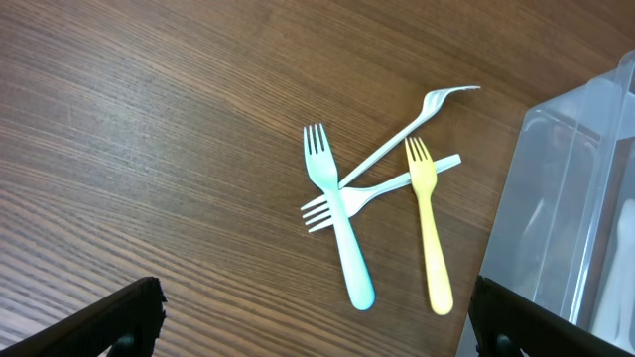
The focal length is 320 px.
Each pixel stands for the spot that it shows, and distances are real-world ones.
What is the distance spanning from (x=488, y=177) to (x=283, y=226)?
205 millimetres

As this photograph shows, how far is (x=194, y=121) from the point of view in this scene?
259 millimetres

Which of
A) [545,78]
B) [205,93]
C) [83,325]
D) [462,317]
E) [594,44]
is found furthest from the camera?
[594,44]

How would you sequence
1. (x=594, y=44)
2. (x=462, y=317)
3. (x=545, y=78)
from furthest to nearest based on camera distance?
(x=594, y=44) → (x=545, y=78) → (x=462, y=317)

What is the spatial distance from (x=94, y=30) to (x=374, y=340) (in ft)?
1.11

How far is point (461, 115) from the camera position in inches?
12.41

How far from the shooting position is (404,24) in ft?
1.03

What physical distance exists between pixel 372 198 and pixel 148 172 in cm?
18.3

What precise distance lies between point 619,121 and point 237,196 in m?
0.29

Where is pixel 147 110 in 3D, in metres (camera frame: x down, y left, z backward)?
(-0.054, 0.134, -0.252)

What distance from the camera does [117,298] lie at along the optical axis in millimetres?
76

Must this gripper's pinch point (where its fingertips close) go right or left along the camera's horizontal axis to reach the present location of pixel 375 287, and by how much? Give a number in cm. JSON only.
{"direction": "right", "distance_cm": 5.0}

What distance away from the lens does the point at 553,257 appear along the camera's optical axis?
237 millimetres

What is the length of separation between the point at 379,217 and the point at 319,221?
2.11 inches

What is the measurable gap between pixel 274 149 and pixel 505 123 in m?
0.24

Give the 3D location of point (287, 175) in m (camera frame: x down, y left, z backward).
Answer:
(-0.004, 0.026, -0.270)

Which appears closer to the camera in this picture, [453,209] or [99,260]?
[99,260]

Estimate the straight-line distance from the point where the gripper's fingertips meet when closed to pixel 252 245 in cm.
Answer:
17.0

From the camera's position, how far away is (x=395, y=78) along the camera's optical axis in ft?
1.00

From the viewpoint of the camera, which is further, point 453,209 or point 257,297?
point 453,209

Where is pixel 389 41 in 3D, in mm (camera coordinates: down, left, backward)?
(-133, -68, -308)

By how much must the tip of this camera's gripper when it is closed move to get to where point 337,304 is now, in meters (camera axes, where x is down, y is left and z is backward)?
(0.070, -0.017, -0.170)

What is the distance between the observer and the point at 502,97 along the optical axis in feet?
1.08

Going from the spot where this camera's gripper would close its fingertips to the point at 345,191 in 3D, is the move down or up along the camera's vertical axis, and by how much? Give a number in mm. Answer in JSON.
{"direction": "up", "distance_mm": 23}

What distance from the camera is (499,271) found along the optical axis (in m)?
0.30

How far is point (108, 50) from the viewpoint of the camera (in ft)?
0.82
